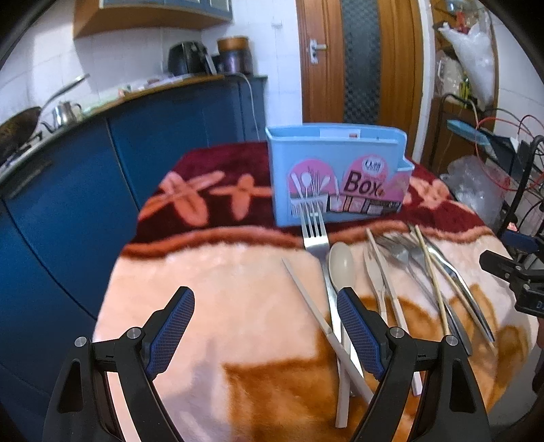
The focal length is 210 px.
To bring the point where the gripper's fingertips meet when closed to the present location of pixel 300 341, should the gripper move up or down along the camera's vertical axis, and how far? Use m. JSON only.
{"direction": "down", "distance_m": 0.049}

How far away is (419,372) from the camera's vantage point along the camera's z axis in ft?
0.332

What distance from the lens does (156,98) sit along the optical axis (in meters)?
0.541

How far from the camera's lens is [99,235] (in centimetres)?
48.4

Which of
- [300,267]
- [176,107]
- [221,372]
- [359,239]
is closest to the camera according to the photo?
[221,372]

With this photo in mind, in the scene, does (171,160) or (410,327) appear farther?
(171,160)

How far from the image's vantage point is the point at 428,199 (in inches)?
11.75

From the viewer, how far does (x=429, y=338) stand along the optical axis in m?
0.124

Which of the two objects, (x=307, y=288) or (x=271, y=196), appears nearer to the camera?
(x=307, y=288)

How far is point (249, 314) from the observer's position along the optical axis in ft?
0.541

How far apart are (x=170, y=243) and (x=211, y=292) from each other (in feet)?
0.306

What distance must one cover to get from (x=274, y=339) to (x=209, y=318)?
0.190 ft

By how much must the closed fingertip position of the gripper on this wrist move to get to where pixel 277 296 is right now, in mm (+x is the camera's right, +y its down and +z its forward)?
(9, 20, 46)

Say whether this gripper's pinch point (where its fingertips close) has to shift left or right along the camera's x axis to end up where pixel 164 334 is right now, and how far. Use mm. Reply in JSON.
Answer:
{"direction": "left", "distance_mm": 42}

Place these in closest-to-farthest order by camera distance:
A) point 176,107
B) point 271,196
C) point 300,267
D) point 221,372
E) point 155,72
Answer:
1. point 221,372
2. point 300,267
3. point 271,196
4. point 176,107
5. point 155,72

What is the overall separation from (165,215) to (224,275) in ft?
0.493

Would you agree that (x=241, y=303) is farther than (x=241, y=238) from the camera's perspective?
No

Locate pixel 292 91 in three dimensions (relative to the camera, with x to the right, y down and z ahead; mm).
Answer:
(177, -1019, 1259)

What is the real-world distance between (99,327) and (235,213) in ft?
0.718

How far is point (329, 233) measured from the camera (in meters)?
0.230

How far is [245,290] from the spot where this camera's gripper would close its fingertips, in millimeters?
57

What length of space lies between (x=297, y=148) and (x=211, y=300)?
162mm

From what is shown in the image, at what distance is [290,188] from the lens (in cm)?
21.9

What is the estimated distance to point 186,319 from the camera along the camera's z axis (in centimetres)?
9.7

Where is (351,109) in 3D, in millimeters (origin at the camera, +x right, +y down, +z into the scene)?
(565, -832, 1166)

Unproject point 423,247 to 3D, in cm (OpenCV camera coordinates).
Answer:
(18.1, 1.7, 19.5)

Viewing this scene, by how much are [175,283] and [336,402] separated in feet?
0.581
